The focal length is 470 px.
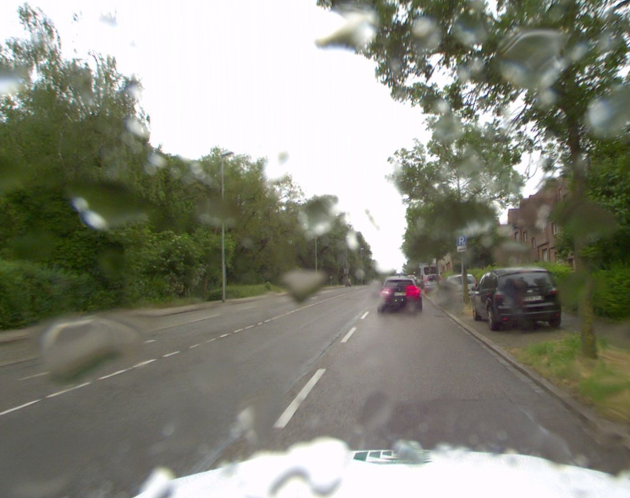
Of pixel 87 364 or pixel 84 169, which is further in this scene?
pixel 84 169

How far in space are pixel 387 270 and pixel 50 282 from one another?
524 inches

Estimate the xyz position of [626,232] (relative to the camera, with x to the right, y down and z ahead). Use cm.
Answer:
(818, -46, 1125)

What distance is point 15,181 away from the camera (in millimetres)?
25735

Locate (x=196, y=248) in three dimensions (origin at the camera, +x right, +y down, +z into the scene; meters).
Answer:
(-7.26, 0.00, 31.80)

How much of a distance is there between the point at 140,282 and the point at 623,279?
24606 mm

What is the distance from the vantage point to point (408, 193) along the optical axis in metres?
19.6

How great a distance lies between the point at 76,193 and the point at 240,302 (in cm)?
1500

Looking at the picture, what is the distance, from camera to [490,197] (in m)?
20.0

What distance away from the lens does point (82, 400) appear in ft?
21.1

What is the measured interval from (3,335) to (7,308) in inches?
78.1

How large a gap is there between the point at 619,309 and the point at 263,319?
38.4 feet

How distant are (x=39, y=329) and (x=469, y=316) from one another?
14.9 m

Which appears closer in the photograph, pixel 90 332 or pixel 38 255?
pixel 90 332

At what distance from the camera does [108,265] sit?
23.7m

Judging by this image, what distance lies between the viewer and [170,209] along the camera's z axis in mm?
37455

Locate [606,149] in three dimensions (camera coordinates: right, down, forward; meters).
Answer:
(4.88, -1.65, 7.26)

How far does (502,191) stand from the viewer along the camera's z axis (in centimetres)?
1890

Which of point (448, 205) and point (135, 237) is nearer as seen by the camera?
point (448, 205)

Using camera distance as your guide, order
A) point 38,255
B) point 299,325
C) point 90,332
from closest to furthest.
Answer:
point 299,325
point 90,332
point 38,255

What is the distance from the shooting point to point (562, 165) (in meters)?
7.53

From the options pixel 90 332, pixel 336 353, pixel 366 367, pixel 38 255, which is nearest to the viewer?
pixel 366 367

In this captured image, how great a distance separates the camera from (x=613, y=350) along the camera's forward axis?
683 cm
